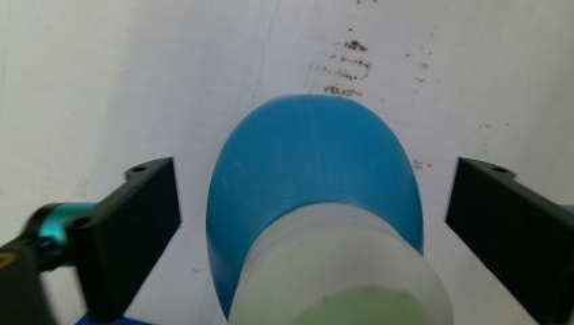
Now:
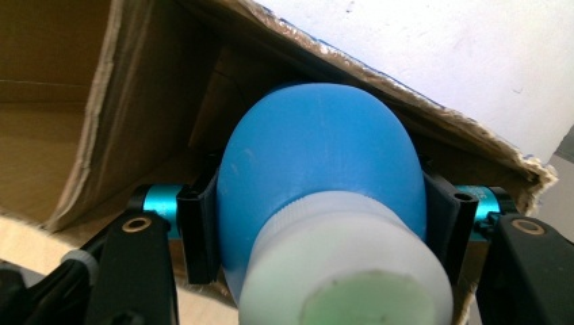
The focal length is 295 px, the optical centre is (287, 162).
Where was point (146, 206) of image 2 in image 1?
on the gripper
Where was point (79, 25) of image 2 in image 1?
out of view
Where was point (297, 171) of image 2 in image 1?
moved
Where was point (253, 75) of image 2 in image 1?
out of view
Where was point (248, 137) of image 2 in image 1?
moved
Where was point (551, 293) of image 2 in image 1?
on the gripper
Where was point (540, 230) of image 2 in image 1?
out of view
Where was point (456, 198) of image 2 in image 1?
on the gripper
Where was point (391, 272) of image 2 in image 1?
moved
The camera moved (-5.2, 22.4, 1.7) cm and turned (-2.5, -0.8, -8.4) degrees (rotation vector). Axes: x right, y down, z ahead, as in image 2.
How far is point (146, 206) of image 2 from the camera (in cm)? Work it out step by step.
Match in image 1: it moves with the camera, so can't triangulate
Depth by eye ≈ 8.5 cm
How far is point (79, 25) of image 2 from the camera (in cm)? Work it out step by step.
Match in image 1: out of view, so can't triangulate
Depth by eye ≈ 20.7 cm
